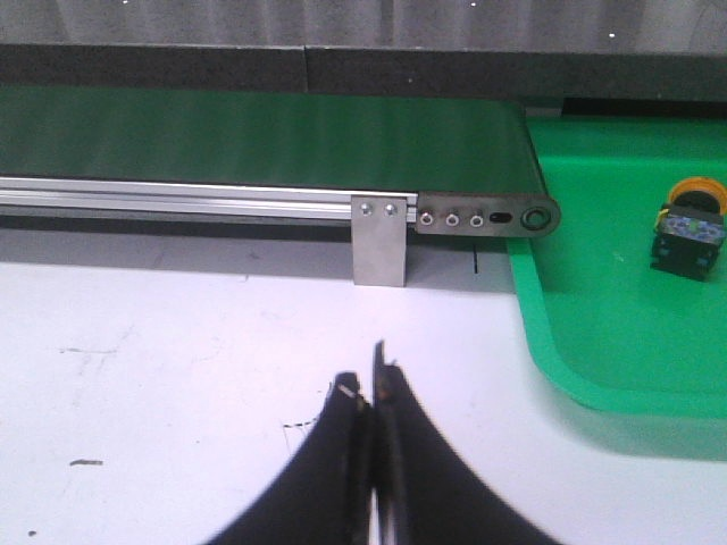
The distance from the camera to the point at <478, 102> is 43.3 cm.
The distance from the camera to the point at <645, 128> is 48.8 cm.
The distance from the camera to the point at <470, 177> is 33.9 cm.
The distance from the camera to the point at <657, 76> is 45.8 cm.
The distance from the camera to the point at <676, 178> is 47.4 cm.
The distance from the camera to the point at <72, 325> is 34.2 cm.
